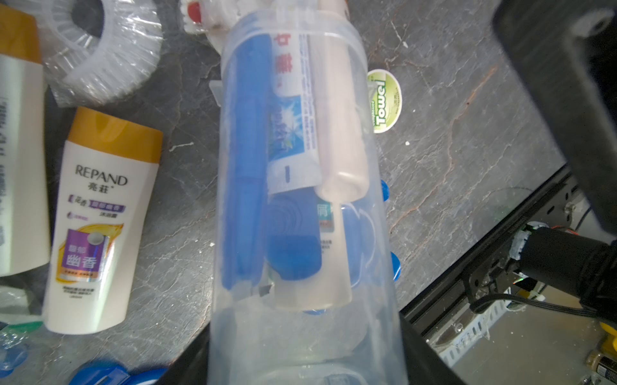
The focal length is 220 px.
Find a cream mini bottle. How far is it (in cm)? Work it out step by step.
Position in the image: (112, 149)
Opposite edges: (72, 334), (119, 119)
Size in pixels = √((119 − 72)² + (334 − 119)²) = 220 px
Actual size ≈ 11.7 cm
Depth = focal length × actual size ÷ size in pixels = 220 × 11.7 ÷ 220 = 11.7 cm
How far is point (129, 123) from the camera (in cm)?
11.5
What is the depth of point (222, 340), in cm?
6.4
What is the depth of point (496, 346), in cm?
31.8
